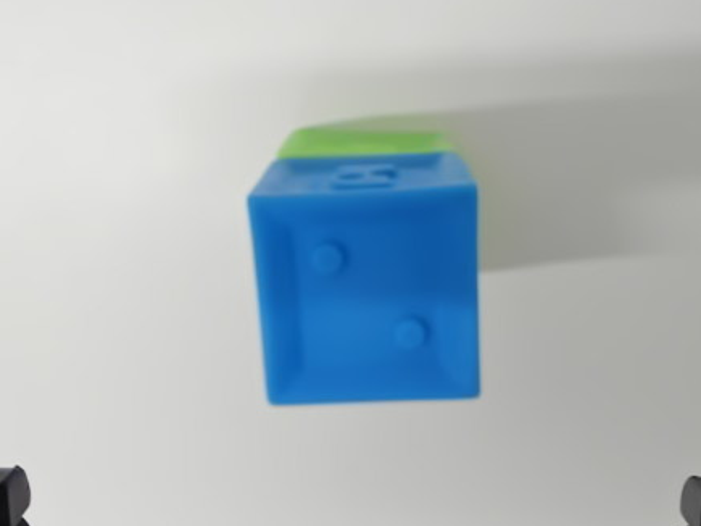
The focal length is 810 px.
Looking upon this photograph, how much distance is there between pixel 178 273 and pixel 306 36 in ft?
0.318

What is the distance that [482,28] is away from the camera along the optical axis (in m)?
0.275

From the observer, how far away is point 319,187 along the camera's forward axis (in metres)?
0.195

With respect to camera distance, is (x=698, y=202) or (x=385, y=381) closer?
(x=385, y=381)

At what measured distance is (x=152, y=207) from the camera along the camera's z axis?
295 mm

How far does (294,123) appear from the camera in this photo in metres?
0.285

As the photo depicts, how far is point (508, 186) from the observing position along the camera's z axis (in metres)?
0.288

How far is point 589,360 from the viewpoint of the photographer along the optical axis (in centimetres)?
30.5

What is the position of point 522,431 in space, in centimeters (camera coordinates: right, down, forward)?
(6.7, 6.5, 31.4)

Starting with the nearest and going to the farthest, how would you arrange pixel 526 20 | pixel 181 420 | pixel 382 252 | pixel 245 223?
pixel 382 252, pixel 526 20, pixel 245 223, pixel 181 420

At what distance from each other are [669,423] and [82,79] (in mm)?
249

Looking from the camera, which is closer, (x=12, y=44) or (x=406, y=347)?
(x=406, y=347)

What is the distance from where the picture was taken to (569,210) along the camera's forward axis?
290mm

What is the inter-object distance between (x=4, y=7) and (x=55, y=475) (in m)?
0.175

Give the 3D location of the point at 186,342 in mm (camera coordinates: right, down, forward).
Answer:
(-62, 30, 309)

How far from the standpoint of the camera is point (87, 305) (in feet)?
1.004

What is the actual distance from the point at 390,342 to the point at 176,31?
0.470 feet

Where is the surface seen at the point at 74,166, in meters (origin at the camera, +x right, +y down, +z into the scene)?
(-0.097, -0.034, 0.292)

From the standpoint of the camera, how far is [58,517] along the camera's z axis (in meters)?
0.330

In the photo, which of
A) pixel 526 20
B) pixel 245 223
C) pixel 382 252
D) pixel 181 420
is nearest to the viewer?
pixel 382 252

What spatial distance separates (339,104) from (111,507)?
184 mm

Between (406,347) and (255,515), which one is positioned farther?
(255,515)

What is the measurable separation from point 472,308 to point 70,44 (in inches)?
6.80
